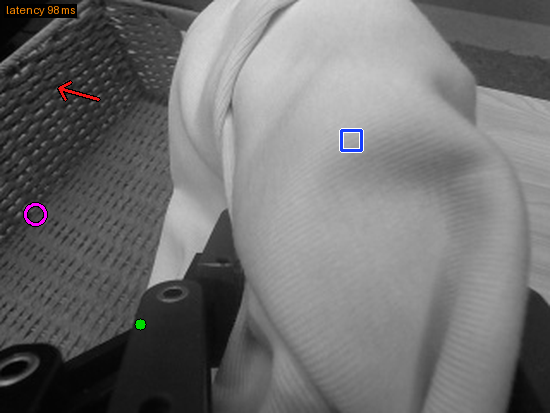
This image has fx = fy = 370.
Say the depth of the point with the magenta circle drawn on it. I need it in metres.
Approx. 0.365 meters
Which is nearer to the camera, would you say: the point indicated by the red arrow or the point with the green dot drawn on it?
The point with the green dot drawn on it
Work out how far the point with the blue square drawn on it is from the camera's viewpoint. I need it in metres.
Approx. 0.060 meters
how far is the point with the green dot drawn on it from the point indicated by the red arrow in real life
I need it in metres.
Approx. 0.357 meters
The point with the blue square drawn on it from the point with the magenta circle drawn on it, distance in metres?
Approx. 0.390 meters
